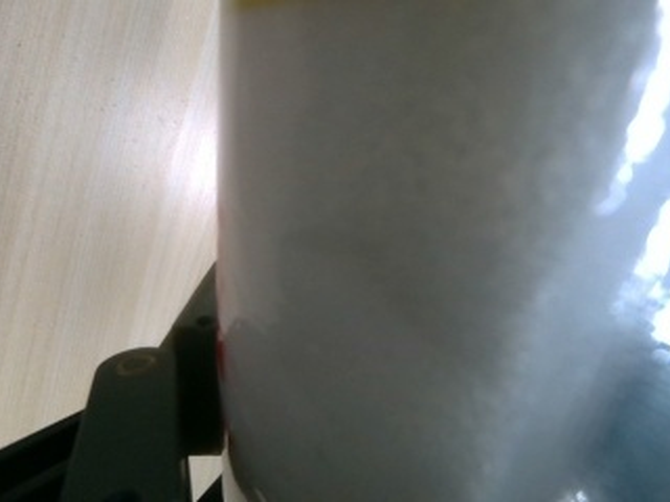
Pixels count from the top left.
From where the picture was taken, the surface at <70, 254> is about 18.3 cm away.
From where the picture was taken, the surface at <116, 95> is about 18.5 cm away.
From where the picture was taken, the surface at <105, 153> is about 18.9 cm away.
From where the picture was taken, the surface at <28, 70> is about 14.3 cm away.
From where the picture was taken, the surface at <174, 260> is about 27.2 cm away.
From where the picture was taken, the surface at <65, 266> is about 18.3 cm away.
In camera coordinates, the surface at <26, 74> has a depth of 14.3 cm.
